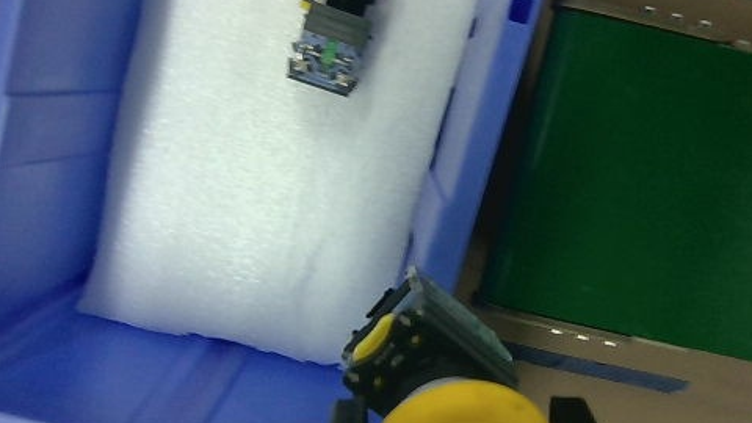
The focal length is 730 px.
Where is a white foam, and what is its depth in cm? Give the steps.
Location: (262, 190)
Edge pixels: (128, 73), (431, 149)
Apparent size = sqrt((431 - 128)^2 + (149 - 73)^2) = 312 px
Physical size ≈ 16.2 cm
Depth = focal length * physical size / apparent size = 730 * 16.2 / 312 = 37.9 cm
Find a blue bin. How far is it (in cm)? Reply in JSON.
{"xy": [14, 365], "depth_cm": 33.0}
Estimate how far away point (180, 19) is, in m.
0.375
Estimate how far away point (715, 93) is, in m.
0.361
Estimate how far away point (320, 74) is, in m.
0.375
